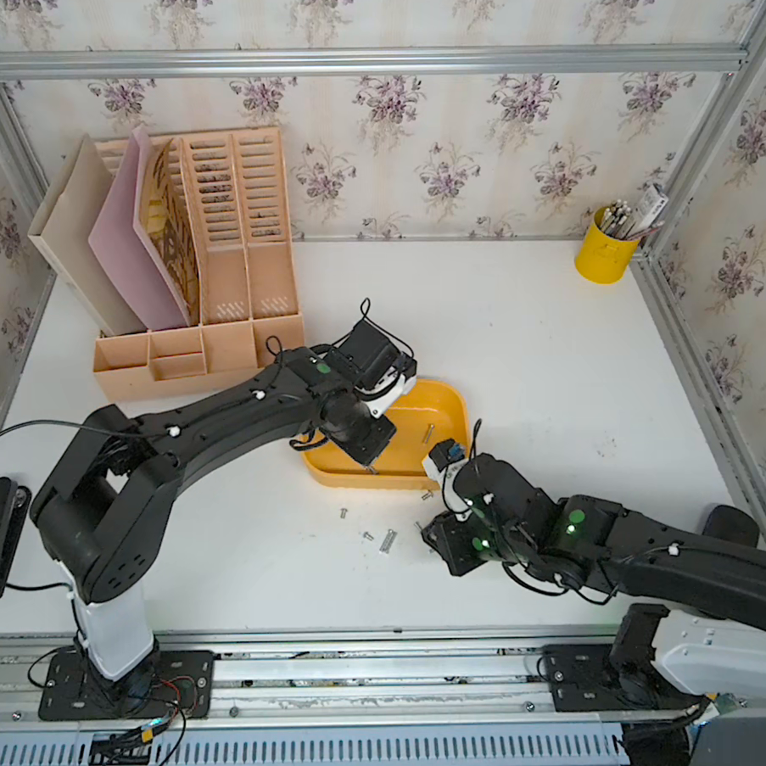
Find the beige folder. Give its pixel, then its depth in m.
(65, 225), 0.848 m
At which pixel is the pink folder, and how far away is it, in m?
(136, 277), 0.951 m
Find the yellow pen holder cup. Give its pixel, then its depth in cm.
(603, 256), 111.5 cm
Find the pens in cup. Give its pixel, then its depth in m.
(634, 223), 1.092 m
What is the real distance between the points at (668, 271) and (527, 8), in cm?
61.1
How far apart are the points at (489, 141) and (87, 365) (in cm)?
77.8
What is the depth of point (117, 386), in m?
0.960
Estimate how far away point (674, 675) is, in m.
0.617
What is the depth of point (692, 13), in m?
0.941
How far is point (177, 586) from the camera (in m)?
0.897
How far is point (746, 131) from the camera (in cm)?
101.1
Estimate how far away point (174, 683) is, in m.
0.740
